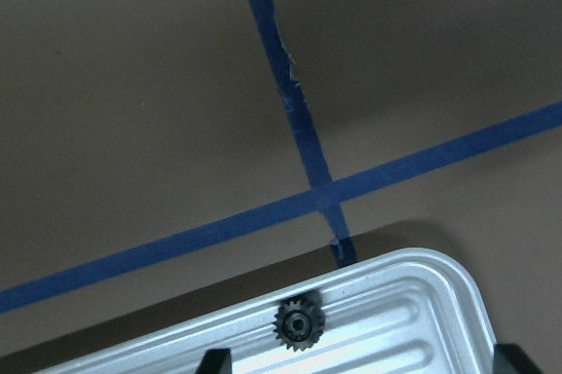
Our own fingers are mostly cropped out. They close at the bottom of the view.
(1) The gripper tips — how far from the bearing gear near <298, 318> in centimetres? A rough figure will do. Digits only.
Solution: 5
